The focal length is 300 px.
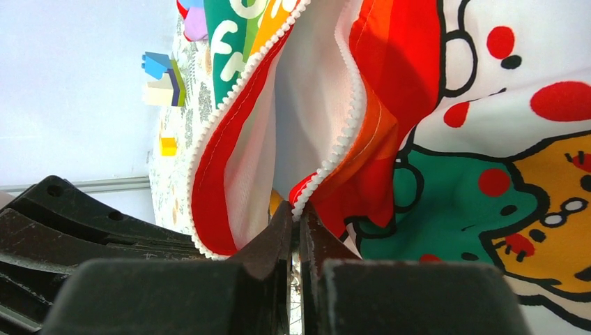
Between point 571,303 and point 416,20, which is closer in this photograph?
point 571,303

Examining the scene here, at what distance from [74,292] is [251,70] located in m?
0.13

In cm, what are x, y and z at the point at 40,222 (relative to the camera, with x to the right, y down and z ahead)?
(-12.8, 2.5, 14.8)

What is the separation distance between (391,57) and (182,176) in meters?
0.48

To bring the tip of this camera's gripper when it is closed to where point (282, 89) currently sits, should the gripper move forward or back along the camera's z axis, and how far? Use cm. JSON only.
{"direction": "forward", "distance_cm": 3.7}

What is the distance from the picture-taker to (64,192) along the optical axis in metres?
0.16

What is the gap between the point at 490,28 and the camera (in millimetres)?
105

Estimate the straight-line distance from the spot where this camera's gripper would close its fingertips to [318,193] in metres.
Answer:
0.02

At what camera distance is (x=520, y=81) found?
0.312ft

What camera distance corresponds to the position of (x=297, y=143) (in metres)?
0.19

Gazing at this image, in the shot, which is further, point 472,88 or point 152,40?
point 152,40

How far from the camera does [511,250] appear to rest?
9.6cm

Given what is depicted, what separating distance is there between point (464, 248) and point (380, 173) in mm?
43

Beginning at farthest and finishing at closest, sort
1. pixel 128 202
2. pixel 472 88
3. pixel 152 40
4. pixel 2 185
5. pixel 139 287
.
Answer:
1. pixel 128 202
2. pixel 2 185
3. pixel 152 40
4. pixel 472 88
5. pixel 139 287

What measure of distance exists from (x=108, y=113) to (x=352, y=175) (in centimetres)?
69.7

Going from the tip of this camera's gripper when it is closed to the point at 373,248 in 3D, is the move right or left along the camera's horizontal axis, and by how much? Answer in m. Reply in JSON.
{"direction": "right", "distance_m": 0.036}

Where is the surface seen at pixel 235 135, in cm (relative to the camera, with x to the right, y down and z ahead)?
(-3.1, -1.8, 15.1)

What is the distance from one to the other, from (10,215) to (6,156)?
72.6 centimetres

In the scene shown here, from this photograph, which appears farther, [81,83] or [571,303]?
[81,83]

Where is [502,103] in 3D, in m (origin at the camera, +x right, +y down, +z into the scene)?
(0.065, -0.021, 0.095)

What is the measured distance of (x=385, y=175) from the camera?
13.1 cm

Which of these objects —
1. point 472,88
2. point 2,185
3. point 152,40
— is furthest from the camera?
point 2,185

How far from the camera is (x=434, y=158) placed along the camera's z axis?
11.6 cm

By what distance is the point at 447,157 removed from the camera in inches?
4.45

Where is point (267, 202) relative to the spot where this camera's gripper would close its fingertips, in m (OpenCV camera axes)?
(-0.016, -0.001, 0.018)

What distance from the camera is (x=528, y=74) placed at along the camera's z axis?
0.304 ft

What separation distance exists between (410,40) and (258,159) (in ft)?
0.30
